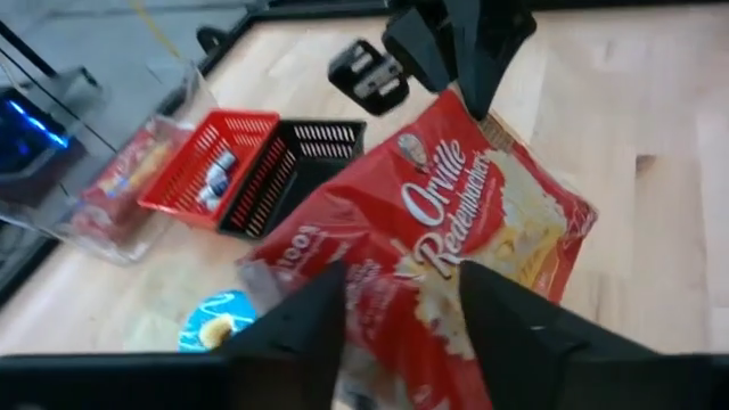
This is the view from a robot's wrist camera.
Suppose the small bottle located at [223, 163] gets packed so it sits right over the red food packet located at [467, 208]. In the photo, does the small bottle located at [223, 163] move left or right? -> right
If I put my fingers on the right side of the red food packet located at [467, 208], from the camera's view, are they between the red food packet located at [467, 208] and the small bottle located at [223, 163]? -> no
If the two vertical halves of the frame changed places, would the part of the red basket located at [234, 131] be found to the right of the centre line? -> yes
